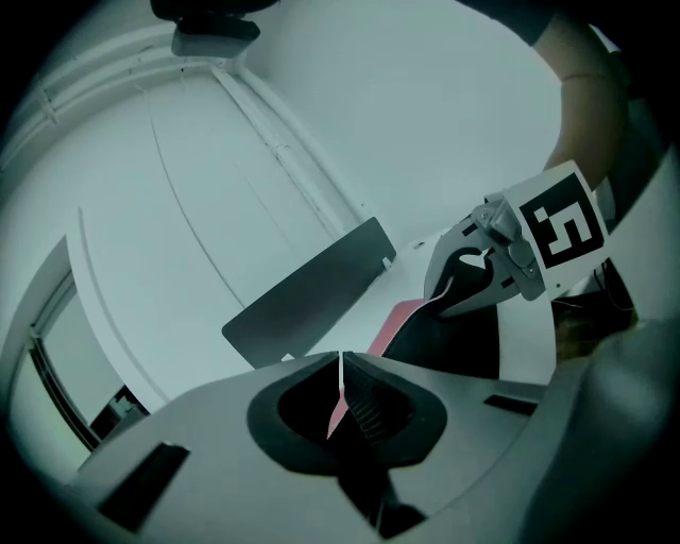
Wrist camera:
between pixel (411, 258) and pixel (310, 325) which is further from camera
(A) pixel (411, 258)
(B) pixel (310, 325)
Answer: (A) pixel (411, 258)
What's the depth to pixel (479, 209)?
(A) 12.8 cm
(B) 19.9 cm
(C) 8.3 cm
Answer: (A) 12.8 cm
distance camera pixel (338, 265)
(A) 120.5 cm
(B) 56.4 cm
Answer: (B) 56.4 cm
Calculate the distance from pixel (285, 130) to pixel (338, 265).
(A) 46.8 cm
(B) 81.5 cm
Answer: (B) 81.5 cm
how far is it pixel (322, 225) to pixel (275, 339)
(A) 54.4 cm
(B) 114.6 cm
(C) 78.9 cm
Answer: (A) 54.4 cm
ok so pixel (275, 339) and pixel (322, 225), which one is further away from the camera in this shot
(A) pixel (322, 225)
(B) pixel (275, 339)
Answer: (A) pixel (322, 225)
What's the distance from my viewpoint to pixel (285, 130)?
(A) 68.3 cm
(B) 44.3 cm
Answer: (A) 68.3 cm
